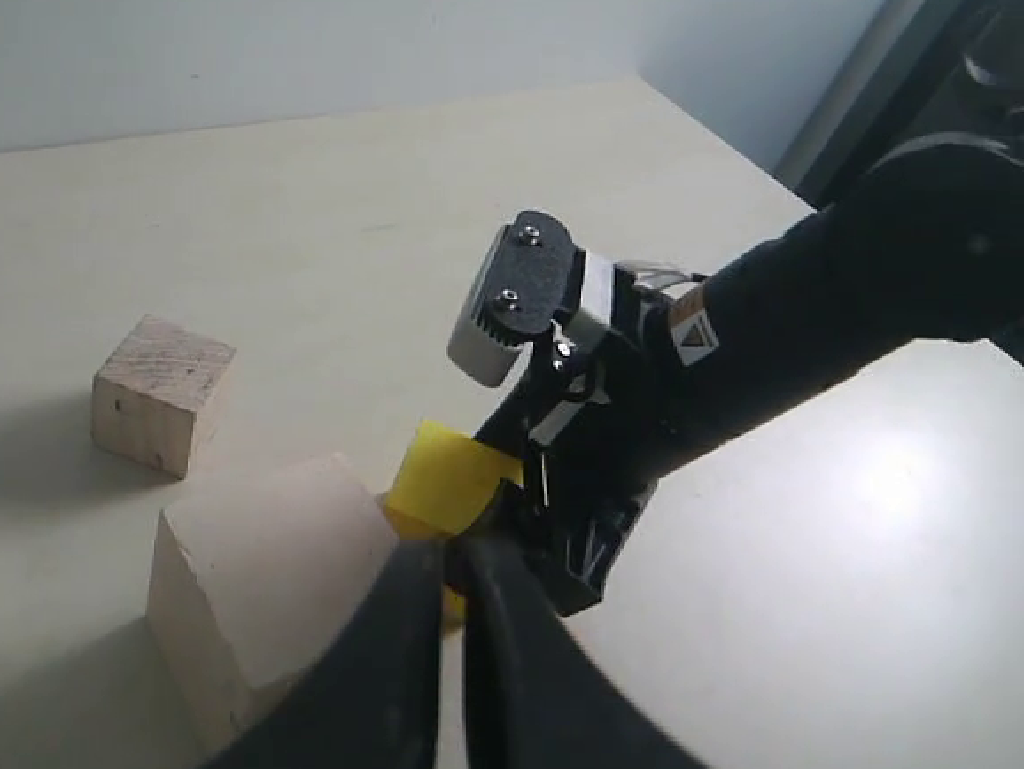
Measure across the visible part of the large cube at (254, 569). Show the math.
Actual size ≈ 10.6 cm
Endpoints: (166, 664), (348, 470)
Size in the image = √((348 − 166)² + (664 − 470)²) = 266 px
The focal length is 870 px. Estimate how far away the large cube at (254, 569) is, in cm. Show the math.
Distance = focal length × actual size / size in the image = 870 × 10.6 / 266 = 34.7 cm
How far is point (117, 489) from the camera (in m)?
0.42
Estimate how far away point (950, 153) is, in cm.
24.0
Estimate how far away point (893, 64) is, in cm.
127.9
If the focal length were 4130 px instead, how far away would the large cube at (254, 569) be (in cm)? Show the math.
Distance = focal length × actual size / size in the image = 4130 × 10.6 / 266 = 164.6 cm
